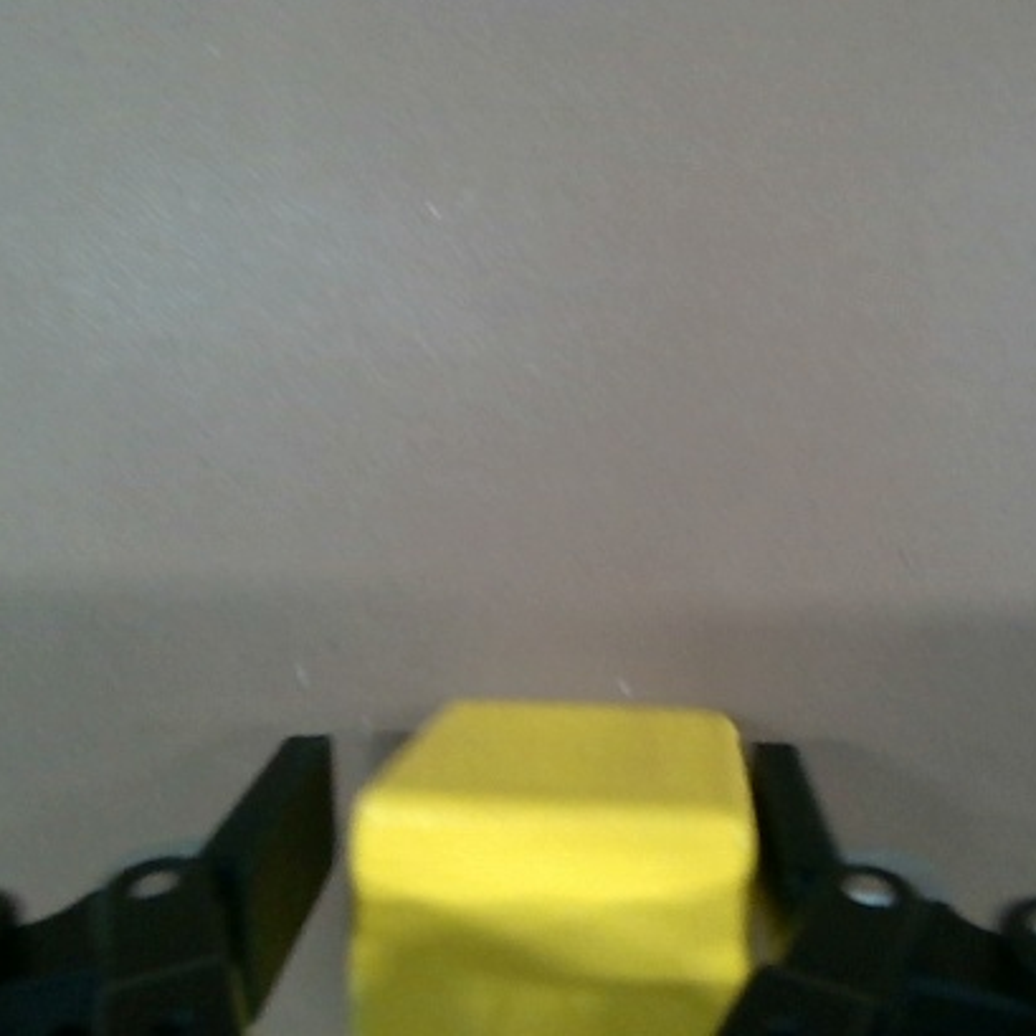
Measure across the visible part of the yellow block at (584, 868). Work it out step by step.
Actual span ≈ 4.7 cm
Edge pixels: (353, 868), (753, 868)
Span in pixels = 753 − 353 = 400 px
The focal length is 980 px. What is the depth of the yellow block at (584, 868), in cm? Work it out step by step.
Depth = focal length × actual span / span in pixels = 980 × 4.7 / 400 = 11.5 cm
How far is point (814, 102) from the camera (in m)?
0.164
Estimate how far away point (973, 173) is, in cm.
16.1
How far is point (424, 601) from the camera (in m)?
0.168
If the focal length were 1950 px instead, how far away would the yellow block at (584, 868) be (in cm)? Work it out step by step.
Depth = focal length × actual span / span in pixels = 1950 × 4.7 / 400 = 22.9 cm
